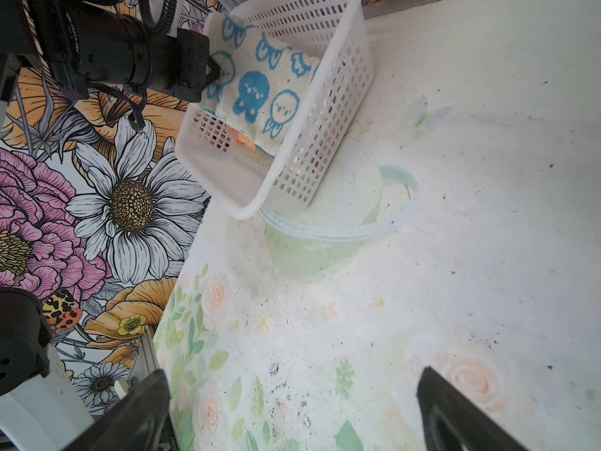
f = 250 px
### Checking: how far is pixel [101, 340] from the bowl at [328, 234]?
62.5 cm

### Checking: how far is pixel [45, 311] from pixel [160, 378]?
63.7 cm

### Checking: how far is pixel [27, 106] from pixel [38, 58]?
31.3 cm

### Checking: how far is pixel [291, 164] from pixel [313, 297]?
15.1 cm

